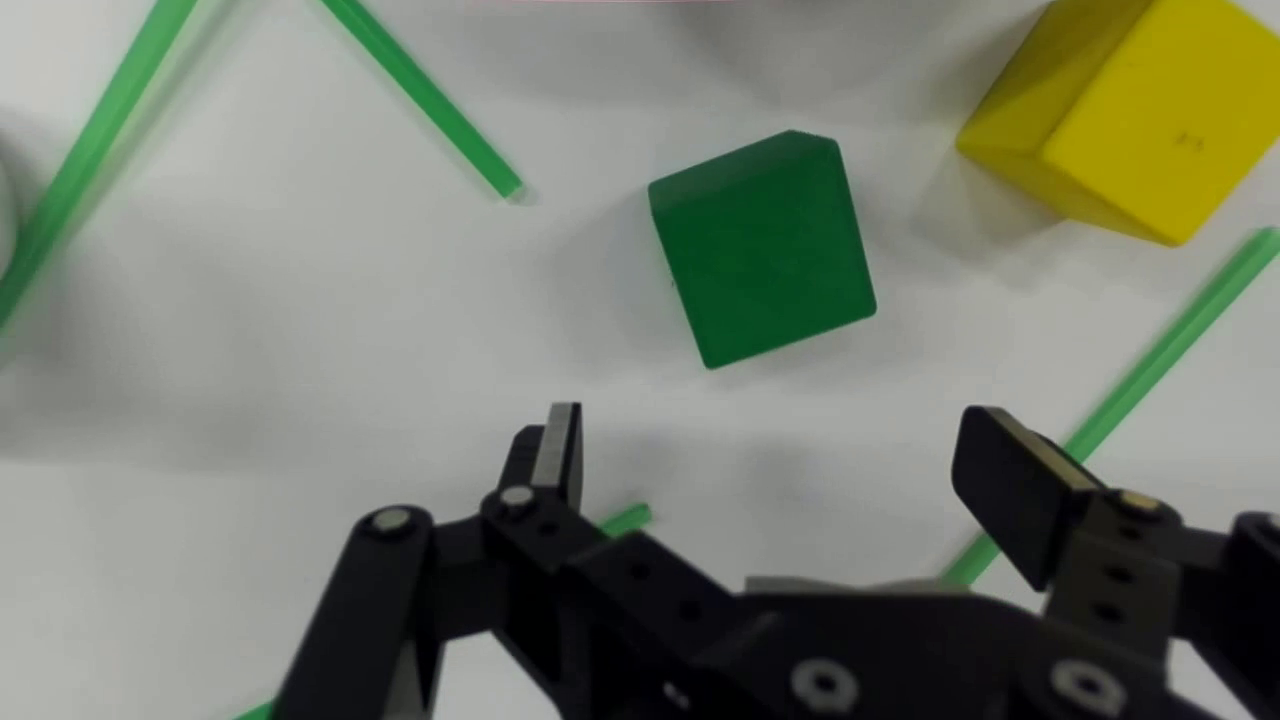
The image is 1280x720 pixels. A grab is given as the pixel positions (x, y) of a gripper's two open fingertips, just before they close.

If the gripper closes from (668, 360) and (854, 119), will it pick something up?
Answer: Yes

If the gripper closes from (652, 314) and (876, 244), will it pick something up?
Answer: Yes

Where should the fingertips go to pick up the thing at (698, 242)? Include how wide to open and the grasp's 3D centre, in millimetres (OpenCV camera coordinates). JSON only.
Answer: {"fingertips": [[639, 283], [866, 201]], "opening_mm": 71, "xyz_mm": [37, -35, 207]}

